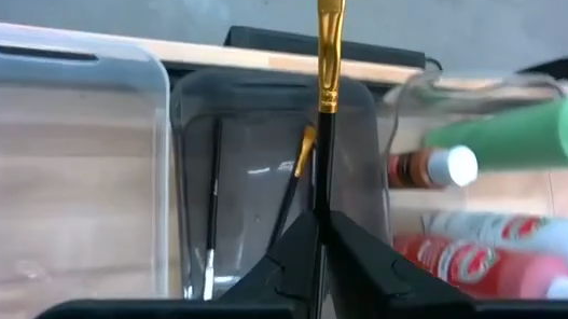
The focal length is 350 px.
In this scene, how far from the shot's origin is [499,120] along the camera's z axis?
0.272 meters

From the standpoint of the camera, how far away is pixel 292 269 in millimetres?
68

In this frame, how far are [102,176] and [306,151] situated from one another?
0.159 metres

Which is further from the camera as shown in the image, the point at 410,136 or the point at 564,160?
the point at 410,136

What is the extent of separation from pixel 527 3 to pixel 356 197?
69.98 inches

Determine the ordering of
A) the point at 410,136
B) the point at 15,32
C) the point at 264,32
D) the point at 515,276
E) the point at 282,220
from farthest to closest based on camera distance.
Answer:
the point at 264,32, the point at 410,136, the point at 282,220, the point at 515,276, the point at 15,32

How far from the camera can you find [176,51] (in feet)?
0.903

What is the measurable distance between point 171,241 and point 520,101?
0.970 ft

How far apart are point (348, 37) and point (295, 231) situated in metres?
1.303

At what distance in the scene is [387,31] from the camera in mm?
1327

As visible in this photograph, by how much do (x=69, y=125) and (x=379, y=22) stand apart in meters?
1.289

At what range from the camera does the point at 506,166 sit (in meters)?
0.260

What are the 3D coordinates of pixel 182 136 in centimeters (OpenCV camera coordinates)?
(-7.9, -1.8, 27.4)

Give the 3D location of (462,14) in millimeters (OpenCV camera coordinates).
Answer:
(744, -602, 1434)

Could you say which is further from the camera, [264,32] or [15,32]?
[264,32]

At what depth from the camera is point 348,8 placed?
1.293 m

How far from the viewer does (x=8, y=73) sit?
0.728 ft

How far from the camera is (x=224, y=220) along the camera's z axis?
27.8 centimetres

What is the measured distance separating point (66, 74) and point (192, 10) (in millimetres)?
1005

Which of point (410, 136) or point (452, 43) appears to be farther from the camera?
point (452, 43)

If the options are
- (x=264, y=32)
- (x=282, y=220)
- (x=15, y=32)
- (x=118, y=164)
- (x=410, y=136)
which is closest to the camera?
(x=15, y=32)

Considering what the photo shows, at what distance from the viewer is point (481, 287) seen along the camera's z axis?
9.01 inches

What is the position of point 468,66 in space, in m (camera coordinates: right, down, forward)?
(0.761, -0.385, 1.424)
